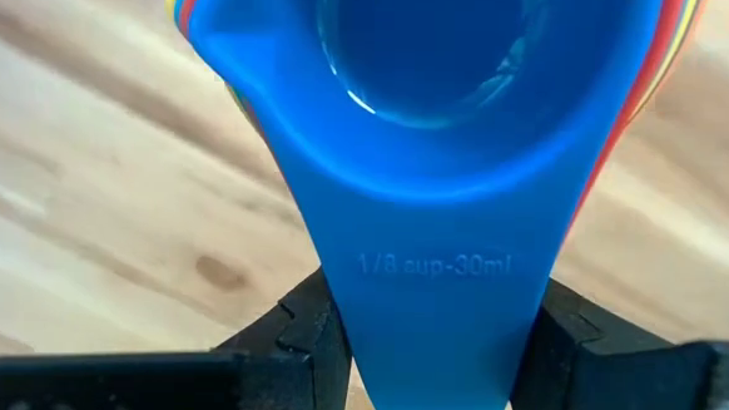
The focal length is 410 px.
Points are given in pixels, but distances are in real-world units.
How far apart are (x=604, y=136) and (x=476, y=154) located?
0.059 ft

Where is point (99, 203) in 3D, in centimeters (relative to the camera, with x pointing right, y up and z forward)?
(-15.6, 0.1, 24.4)

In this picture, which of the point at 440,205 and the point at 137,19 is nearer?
the point at 440,205

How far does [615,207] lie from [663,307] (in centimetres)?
6.9

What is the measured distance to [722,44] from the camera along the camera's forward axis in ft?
0.591

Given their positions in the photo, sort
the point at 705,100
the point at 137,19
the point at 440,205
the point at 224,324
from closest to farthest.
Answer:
1. the point at 440,205
2. the point at 705,100
3. the point at 137,19
4. the point at 224,324

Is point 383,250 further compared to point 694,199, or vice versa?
point 694,199

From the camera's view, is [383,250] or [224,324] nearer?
[383,250]

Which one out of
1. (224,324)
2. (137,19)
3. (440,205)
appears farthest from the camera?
(224,324)

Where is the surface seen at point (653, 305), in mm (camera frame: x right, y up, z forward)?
(164, -57, 223)

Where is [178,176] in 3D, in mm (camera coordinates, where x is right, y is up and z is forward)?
(-105, 16, 232)

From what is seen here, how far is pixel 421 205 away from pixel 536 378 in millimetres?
39

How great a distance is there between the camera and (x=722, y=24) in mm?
178

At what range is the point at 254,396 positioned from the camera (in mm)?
39

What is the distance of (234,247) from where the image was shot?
242 mm

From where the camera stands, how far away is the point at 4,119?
0.234 meters

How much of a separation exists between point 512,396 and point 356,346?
0.033 m

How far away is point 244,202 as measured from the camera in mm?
232

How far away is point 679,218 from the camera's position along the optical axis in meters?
0.207

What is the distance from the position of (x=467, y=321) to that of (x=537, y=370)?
1.4cm

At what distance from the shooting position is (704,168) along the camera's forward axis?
0.648 ft

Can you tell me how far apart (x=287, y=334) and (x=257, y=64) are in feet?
0.132

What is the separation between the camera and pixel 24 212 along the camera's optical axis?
251 mm
